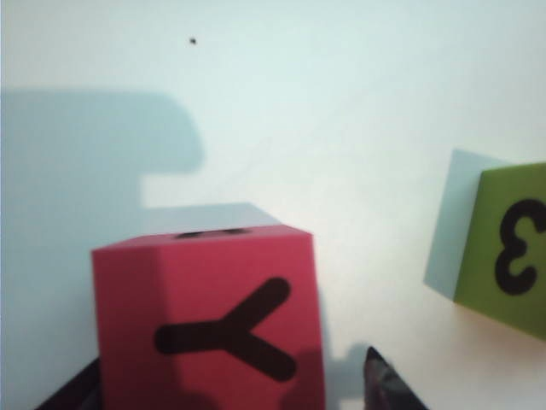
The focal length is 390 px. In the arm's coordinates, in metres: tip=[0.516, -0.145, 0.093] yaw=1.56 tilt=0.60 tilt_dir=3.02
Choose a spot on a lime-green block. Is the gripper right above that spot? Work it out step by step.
Lime-green block: pixel (501, 284)
Where the gripper would land: (242, 361)
Offset right in the image ≈ 0.081 m
Offset up in the image ≈ 0.018 m
Image right, in the arm's axes = (cos(yaw), sin(yaw)) = (cos(1.56), sin(1.56)) = (0.011, 1.000)
Image up, in the arm's axes = (-sin(yaw), cos(yaw)) = (-1.000, 0.011)
Move = offset right * image right + offset up * image up = 0.081 * (0.011, 1.000) + 0.018 * (-1.000, 0.011) = (-0.017, 0.081) m
Target = tip + move = (0.516, -0.145) + (-0.017, 0.081) = (0.499, -0.064) m
Distance to move = sqrt((-0.017)^2 + 0.081^2) = 0.083 m
Lined up (within 0.02 m)? 0.083 >= 0.02, so no
